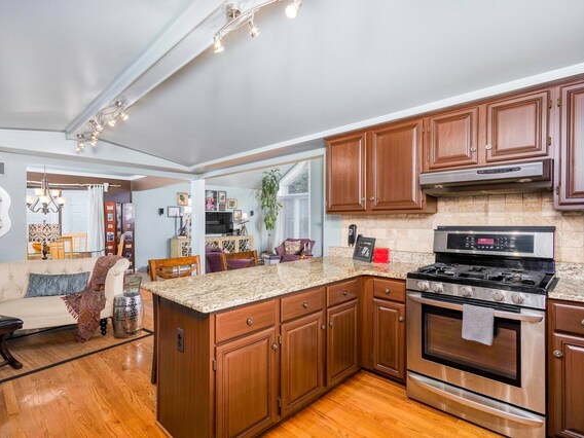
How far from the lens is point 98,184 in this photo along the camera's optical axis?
7.36 m

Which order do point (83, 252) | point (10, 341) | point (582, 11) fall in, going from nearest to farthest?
point (582, 11) < point (10, 341) < point (83, 252)

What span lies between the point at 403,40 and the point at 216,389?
222 cm

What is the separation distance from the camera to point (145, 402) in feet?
7.11

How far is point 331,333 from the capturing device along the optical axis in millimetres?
2254

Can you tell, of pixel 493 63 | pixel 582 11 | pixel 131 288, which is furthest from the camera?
pixel 131 288

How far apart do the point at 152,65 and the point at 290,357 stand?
2.11m

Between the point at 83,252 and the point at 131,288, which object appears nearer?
the point at 131,288

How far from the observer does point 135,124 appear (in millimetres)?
3405

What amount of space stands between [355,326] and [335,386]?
1.56 ft

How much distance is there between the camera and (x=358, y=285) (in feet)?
8.36

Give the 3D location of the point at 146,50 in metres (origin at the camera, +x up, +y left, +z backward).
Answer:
(1.09, 0.95, -1.92)

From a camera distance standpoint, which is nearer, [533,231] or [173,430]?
[173,430]

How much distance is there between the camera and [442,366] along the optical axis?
2.14 metres

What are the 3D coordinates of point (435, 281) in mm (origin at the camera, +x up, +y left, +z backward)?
(-428, -982, -2131)

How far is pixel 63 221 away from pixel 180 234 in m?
2.81

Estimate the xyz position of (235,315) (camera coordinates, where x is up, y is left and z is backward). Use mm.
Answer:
(-517, 304, -1616)

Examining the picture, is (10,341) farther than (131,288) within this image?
No

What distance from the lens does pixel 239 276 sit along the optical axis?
2205 millimetres

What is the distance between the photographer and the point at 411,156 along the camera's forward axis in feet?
8.42

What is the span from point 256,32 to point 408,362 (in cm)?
237

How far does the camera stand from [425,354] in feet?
7.25

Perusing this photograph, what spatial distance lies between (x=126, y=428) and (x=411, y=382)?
77.5 inches
